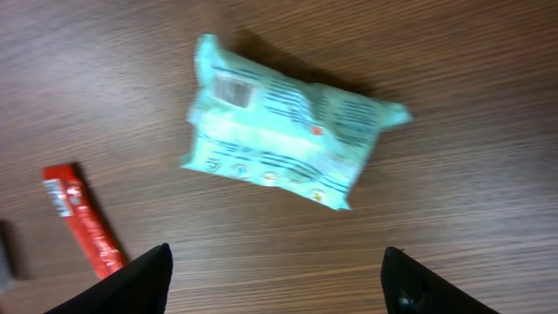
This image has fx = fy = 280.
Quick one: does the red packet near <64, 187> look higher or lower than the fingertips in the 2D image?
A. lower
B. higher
B.
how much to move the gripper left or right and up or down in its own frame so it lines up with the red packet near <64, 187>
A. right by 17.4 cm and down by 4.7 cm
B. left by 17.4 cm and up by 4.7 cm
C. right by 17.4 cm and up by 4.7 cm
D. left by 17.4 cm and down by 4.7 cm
D.
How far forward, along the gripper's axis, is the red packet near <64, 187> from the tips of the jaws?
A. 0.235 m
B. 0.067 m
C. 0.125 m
C.
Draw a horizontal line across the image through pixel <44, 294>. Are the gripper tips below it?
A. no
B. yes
A.
